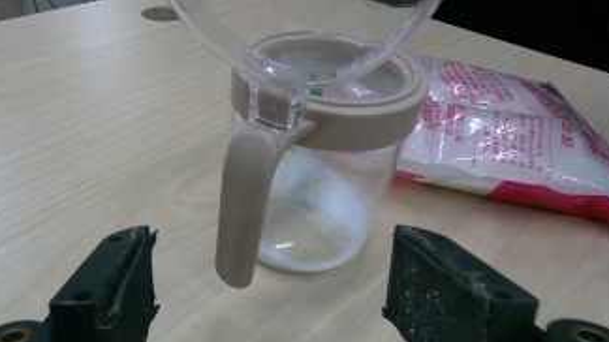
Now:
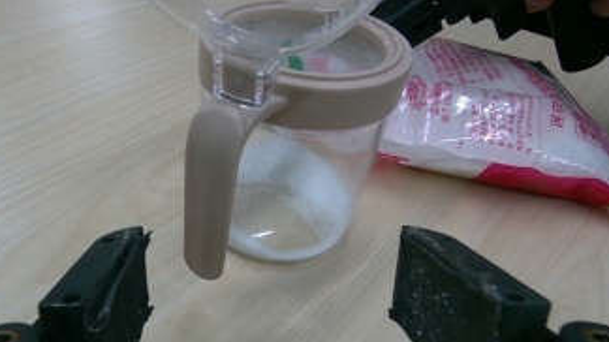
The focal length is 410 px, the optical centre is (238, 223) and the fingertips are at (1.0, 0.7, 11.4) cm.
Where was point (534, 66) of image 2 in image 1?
[545, 88]
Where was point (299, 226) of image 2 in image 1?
[319, 239]
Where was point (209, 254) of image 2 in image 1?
[240, 264]
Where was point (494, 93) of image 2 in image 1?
[505, 115]
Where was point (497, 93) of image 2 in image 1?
[508, 114]
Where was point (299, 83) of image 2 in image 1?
[326, 109]
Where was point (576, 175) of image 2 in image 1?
[585, 192]
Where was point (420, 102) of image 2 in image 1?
[434, 123]
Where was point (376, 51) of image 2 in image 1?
[396, 79]
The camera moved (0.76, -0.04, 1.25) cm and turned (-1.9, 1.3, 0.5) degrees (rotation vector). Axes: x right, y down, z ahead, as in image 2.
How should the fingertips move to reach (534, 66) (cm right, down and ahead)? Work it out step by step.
Match in image 1: (545, 88)
Lens distortion: small
With the camera's turn undone = (545, 88) rotated by (1.9, -1.3, -0.5) degrees = (533, 73)
Shift in y = 73 - 66 = 7 px, too small to triangulate
Estimated depth ≈ 26.4 cm
Right of the camera ≈ 19.3 cm
Down from the camera ≈ -10.3 cm
Offset = (right, down, depth) - fingertips = (19.3, -10.3, 26.4) - (1.0, 0.7, 11.4) = (18.3, -11.0, 15.0) cm
Is that point where the fingertips would close? no
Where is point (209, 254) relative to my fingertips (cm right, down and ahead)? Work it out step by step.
Match in image 1: (240, 264)
Lens distortion: small
With the camera's turn undone = (240, 264) rotated by (1.9, -1.3, -0.5) degrees = (231, 250)
Shift in x = 231 - 209 = 22 px
Pixels from centre = 231 - 238 = -7 px
Depth = (focal length × move right - pixels from centre × move ahead) / shift = (410 × 0.76 - (-7) × 1.25) / 22 = (311.6 - (-8.75)) / 22 = 320.35 / 22 = 14.6 cm
Right of the camera = (x - centre x) × depth / focal length = (209 - 238) × 14.6 / 410 = -1.0 cm
Down from the camera = (y - centre y) × depth / focal length = (254 - 223) × 14.6 / 410 = 1.1 cm
Offset = (right, down, depth) - fingertips = (-1.0, 1.1, 14.6) - (1.0, 0.7, 11.4) = (-2.0, 0.4, 3.2) cm
Is that point where the fingertips would close? no
